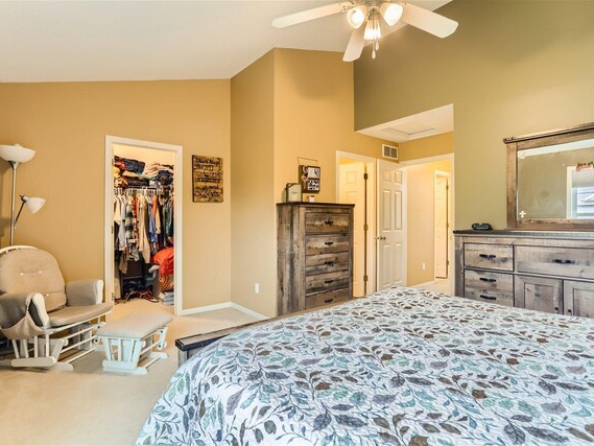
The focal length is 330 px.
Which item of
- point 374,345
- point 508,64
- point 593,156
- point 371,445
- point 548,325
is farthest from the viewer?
point 508,64

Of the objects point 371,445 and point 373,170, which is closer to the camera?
point 371,445

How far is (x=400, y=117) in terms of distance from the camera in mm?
4036

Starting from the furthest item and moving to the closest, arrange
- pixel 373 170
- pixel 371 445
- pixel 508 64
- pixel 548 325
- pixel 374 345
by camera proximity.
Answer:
pixel 373 170, pixel 508 64, pixel 548 325, pixel 374 345, pixel 371 445

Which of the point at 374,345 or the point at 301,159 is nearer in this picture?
the point at 374,345

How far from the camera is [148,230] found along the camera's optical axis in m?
4.86

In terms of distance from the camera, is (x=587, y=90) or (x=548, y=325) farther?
(x=587, y=90)

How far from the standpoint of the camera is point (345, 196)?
506 centimetres

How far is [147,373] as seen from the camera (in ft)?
8.29

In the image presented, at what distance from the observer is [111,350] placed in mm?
2577

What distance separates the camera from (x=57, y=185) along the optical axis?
3.32 metres

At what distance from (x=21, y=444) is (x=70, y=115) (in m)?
2.95

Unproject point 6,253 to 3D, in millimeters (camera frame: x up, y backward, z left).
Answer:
(-256, -2759, 2452)

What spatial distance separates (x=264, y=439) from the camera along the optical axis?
30.3 inches

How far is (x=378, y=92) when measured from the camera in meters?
4.29

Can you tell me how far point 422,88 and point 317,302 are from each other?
109 inches

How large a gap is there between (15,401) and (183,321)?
5.96ft

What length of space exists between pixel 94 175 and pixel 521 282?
165 inches

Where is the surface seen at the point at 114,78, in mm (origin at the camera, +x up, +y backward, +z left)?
(1583, -3584, 2006)

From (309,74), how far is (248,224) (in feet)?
6.67

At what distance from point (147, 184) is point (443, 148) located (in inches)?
178

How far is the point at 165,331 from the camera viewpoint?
2.88 meters

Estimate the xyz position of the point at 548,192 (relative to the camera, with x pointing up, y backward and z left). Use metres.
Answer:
(0.27, -2.88, -2.23)
